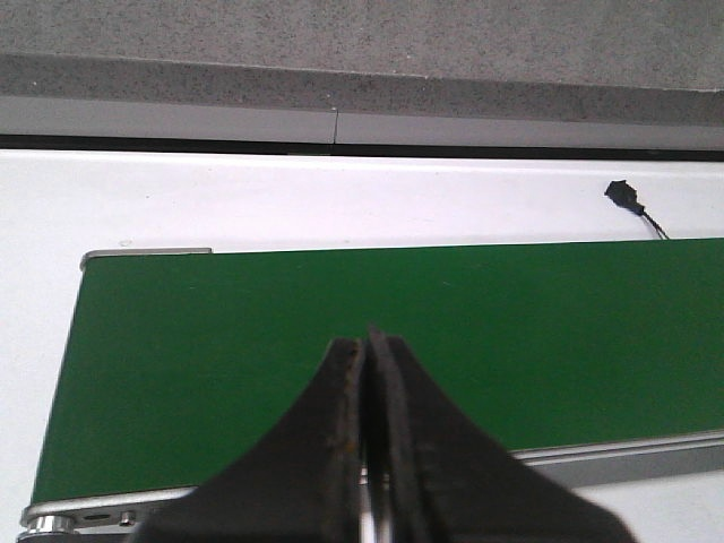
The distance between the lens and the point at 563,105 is 21 in.
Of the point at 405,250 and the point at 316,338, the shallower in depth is the point at 316,338.
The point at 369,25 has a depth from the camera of 22 in.
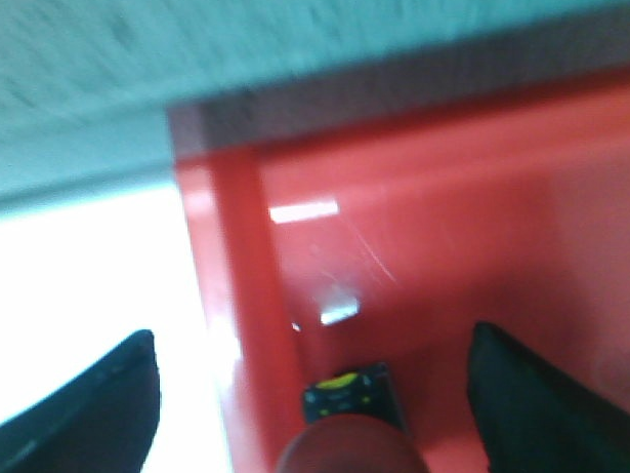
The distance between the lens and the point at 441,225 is 7 in.
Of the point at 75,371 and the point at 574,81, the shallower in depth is the point at 574,81.
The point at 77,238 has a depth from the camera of 8 in.
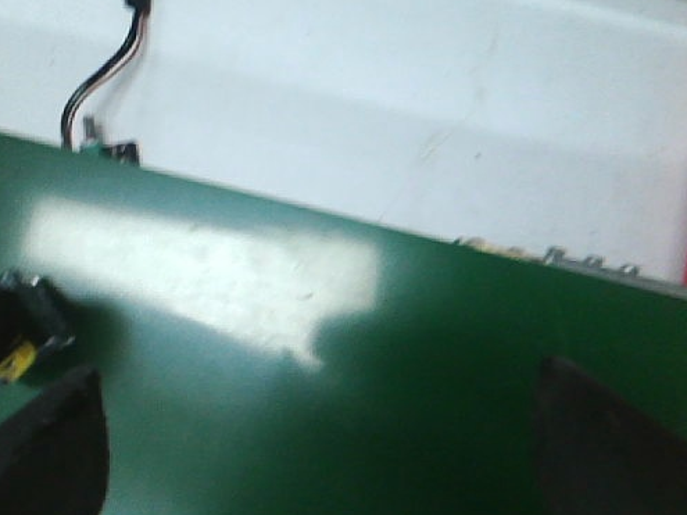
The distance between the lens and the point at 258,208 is 11 in.
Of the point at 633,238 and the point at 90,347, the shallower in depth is the point at 90,347.
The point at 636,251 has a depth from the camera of 13 in.
